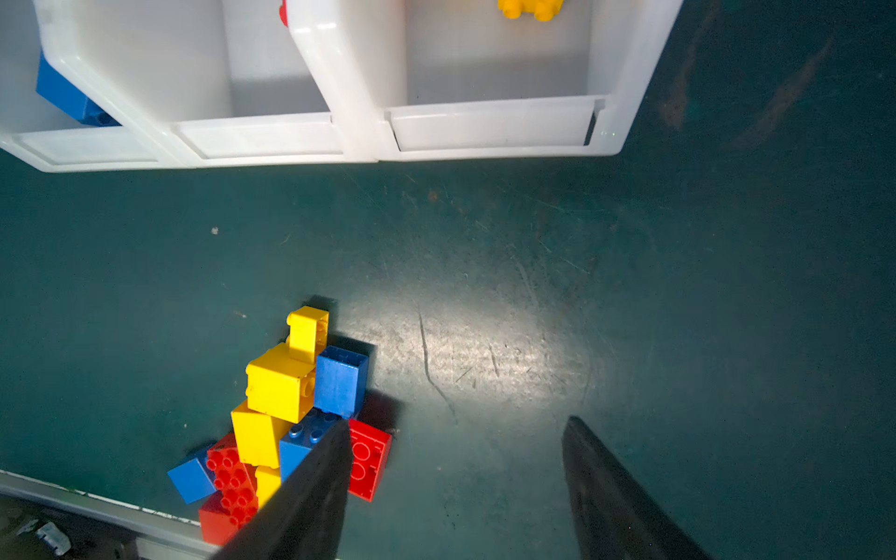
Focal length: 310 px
> Seen from the wrist camera, if the blue brick at (340, 381) were carried over to a box held by the gripper, which way would the blue brick at (340, 381) move, left or right?
right
> If the camera image were mistakenly flipped horizontally, would the small yellow brick at (309, 321) appear to the left or right of the gripper?
right
> Which side border of the image, left or right, has more space between it and the small yellow brick at (309, 321)?
right
